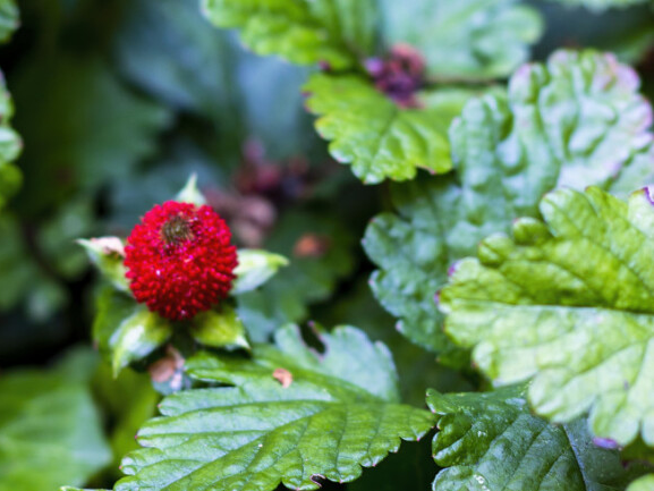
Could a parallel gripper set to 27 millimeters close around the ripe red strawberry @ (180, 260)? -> yep
